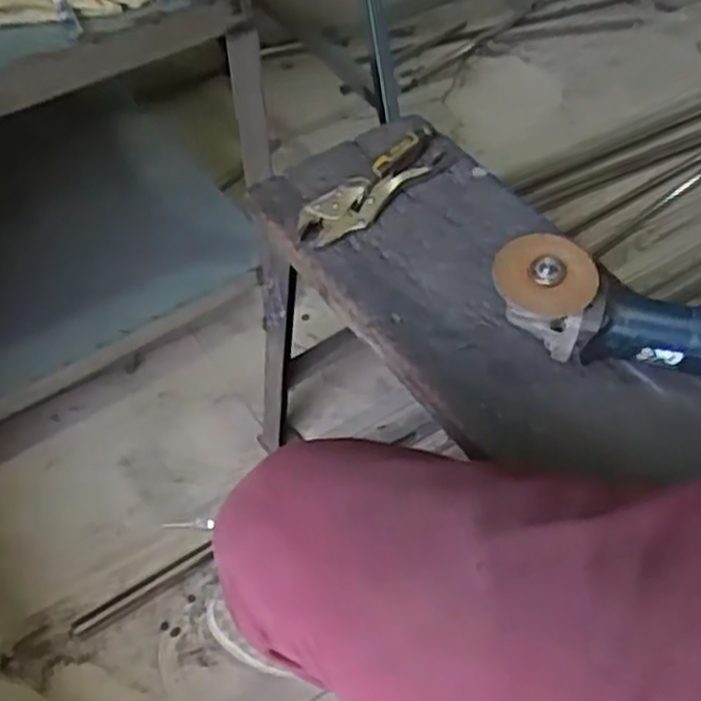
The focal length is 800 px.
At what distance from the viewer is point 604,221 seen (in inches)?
54.10

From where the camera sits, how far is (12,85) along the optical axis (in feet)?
2.565

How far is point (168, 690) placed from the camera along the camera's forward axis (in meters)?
0.939

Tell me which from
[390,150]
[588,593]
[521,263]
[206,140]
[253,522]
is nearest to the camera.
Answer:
[588,593]

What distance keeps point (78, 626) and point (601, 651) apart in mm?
770

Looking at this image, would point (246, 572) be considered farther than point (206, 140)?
No

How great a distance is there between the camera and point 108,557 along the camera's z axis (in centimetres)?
105.9

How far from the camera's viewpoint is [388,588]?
0.442 m

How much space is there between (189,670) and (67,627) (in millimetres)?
167

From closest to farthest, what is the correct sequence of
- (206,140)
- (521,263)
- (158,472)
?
(521,263), (158,472), (206,140)

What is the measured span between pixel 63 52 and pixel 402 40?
3.171ft

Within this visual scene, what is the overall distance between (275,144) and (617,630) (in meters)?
1.273

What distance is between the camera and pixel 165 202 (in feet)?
4.034

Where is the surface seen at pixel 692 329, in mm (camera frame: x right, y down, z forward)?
(297, -18, 682)

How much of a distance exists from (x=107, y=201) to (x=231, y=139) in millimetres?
362

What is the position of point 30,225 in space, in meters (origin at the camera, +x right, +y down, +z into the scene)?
(-0.415, -0.159, 1.088)

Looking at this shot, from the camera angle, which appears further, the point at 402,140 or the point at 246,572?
the point at 402,140

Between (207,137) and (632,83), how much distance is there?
813mm

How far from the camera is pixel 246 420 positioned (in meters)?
1.202

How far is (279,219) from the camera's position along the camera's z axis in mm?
868

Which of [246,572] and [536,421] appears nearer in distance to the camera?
[246,572]

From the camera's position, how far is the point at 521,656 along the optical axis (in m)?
0.416

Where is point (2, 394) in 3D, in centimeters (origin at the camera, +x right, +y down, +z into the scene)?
(-44.0, 6.0, 104.2)
